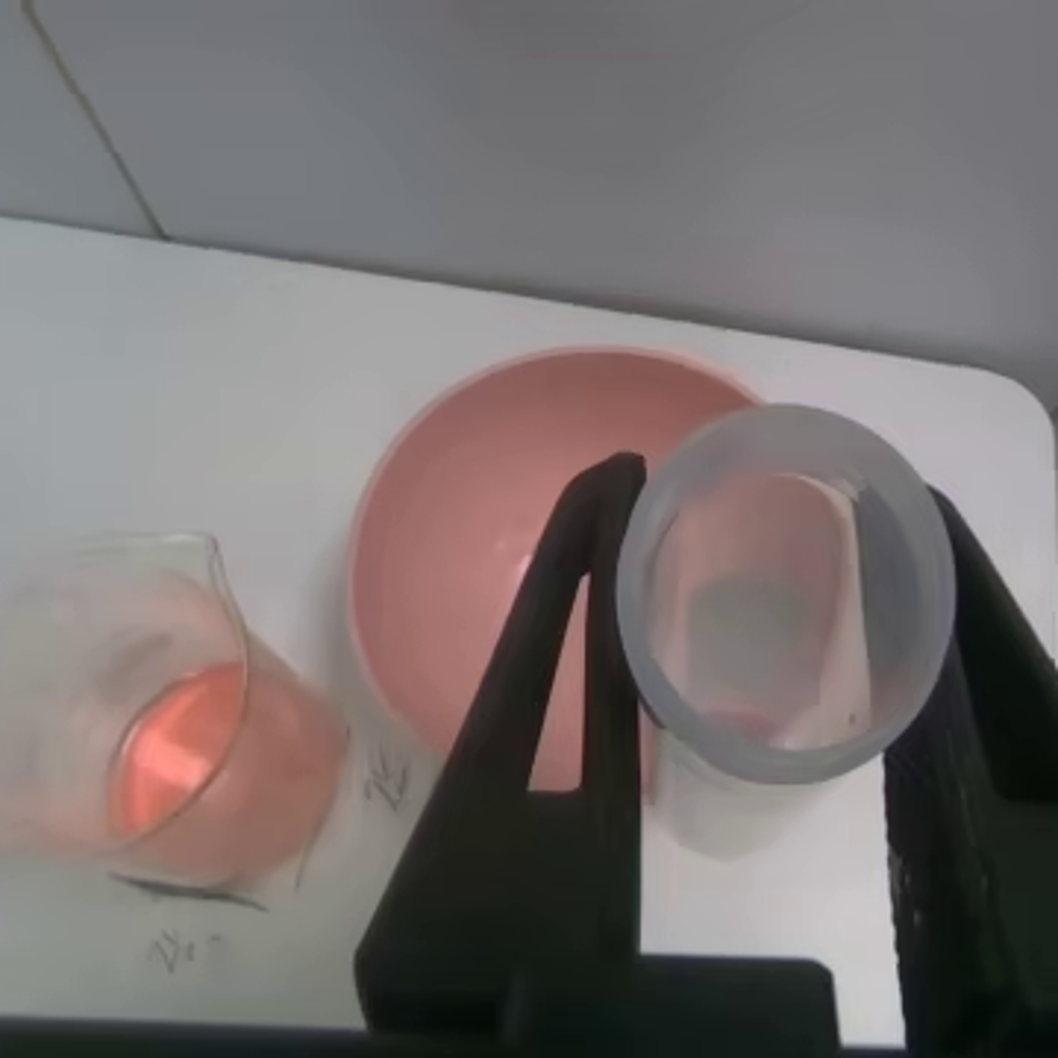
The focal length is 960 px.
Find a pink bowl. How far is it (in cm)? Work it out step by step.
Pixel: (571, 407)
Edges: (363, 659), (639, 351)
Apparent size = √((639 − 363)² + (659 − 351)²) = 414 px
Actual size ≈ 12.9 cm
Distance from the camera = focal length × actual size ÷ apparent size = 960 × 12.9 ÷ 414 = 29.9 cm
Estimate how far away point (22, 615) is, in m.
0.235
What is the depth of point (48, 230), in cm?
39.8
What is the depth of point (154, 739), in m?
0.316
